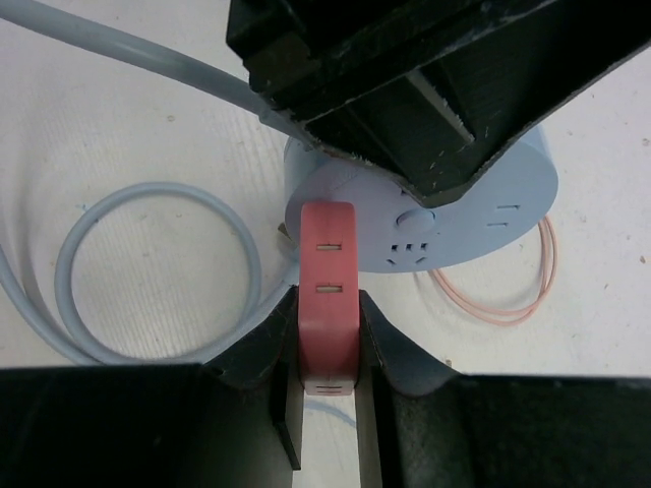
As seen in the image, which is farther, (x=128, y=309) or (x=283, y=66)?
(x=128, y=309)

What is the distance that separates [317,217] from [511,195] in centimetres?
6.7

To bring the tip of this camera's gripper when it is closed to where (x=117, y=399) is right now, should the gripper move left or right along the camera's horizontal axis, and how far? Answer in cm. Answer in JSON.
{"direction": "left", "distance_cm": 1.6}

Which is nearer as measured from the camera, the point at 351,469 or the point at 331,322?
the point at 331,322

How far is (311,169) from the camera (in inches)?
4.92

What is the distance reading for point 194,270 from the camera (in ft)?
0.849

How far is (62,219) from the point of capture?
0.243m

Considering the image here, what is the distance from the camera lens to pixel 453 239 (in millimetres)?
163

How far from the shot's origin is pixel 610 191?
0.345m

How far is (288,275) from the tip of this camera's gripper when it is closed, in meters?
0.126

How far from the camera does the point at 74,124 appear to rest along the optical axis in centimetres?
24.9

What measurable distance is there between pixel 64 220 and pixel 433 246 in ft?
0.726

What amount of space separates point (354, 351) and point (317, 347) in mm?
11

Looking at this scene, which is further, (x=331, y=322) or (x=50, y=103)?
(x=50, y=103)

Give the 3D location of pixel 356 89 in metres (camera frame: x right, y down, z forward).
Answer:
(0.004, -0.026, 0.065)

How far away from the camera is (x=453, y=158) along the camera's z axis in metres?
0.106

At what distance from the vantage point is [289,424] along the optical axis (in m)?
0.096

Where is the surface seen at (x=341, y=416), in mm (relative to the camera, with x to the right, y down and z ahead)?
(5, 114, 273)

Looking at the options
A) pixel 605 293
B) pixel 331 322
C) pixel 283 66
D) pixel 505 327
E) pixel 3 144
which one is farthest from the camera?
pixel 605 293

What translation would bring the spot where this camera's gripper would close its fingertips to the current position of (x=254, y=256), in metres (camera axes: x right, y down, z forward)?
(-0.051, -0.014, 0.118)

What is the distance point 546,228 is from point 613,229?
0.071 meters

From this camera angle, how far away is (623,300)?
1.112ft

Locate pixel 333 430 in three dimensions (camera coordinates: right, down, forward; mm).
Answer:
(0, 123, 271)

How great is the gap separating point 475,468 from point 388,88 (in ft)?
0.221

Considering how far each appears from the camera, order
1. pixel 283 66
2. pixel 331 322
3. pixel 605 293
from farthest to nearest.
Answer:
1. pixel 605 293
2. pixel 331 322
3. pixel 283 66

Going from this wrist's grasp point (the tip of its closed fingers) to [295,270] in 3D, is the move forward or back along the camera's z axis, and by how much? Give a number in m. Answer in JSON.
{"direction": "forward", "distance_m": 0.124}

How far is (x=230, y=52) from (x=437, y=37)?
0.259 meters
